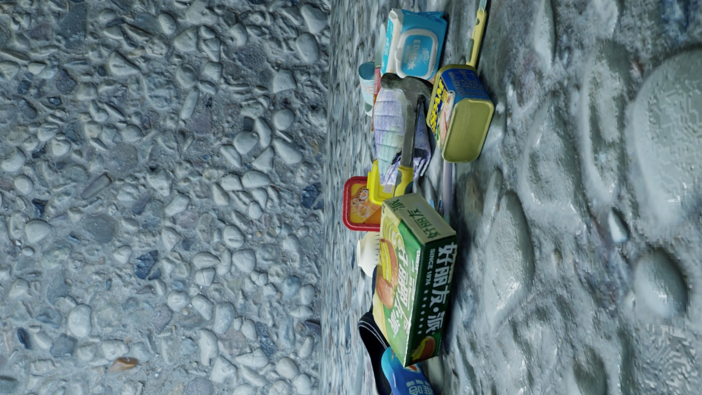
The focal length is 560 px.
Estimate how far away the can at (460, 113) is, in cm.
72.1
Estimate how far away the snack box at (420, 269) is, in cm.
82.1
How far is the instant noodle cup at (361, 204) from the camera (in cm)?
122.0
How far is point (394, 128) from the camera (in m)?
0.97
